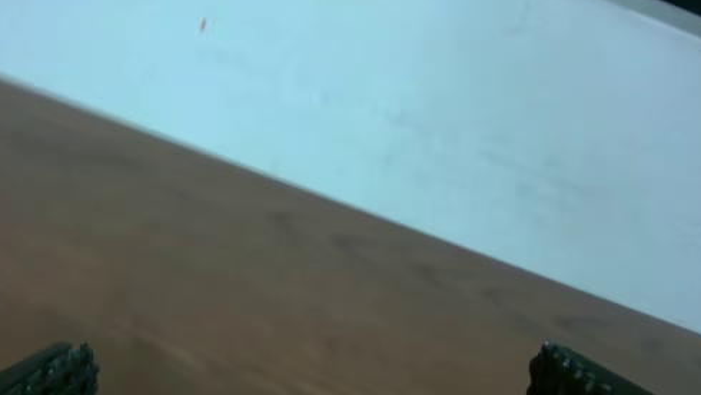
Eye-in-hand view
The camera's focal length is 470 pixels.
Can you tell how far the spot at pixel (434, 286) is from the camera? Answer: Depth: 574mm.
What's the depth to the spot at pixel (655, 191)? Answer: That's 652mm.
Say whether the spot at pixel (372, 165) is located less than 510mm from the camera that shot this. Return a boolean. Answer: False
How far from the camera would you say the spot at pixel (444, 192) is? Answer: That's 658mm.
I want to know how far the spot at pixel (685, 75) is from the camera. Answer: It's about 587mm away.
